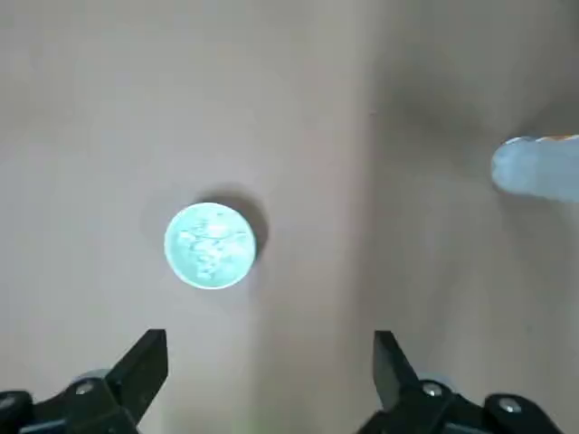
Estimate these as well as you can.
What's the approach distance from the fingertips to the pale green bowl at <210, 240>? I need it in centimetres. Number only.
40.4
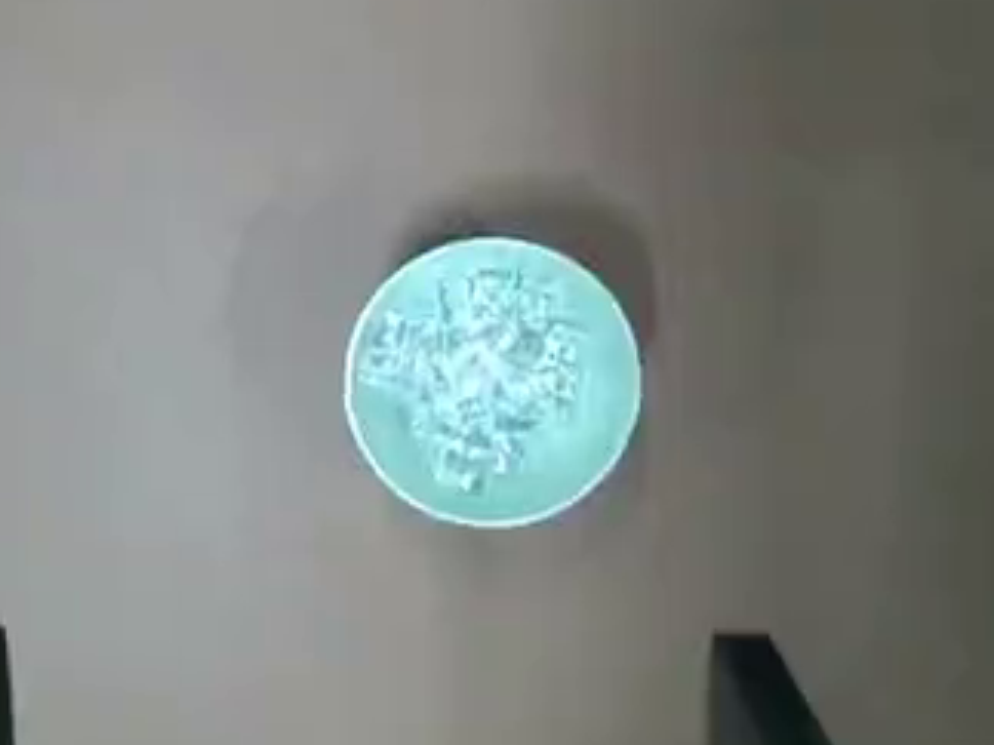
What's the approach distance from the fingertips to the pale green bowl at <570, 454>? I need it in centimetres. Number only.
40.6
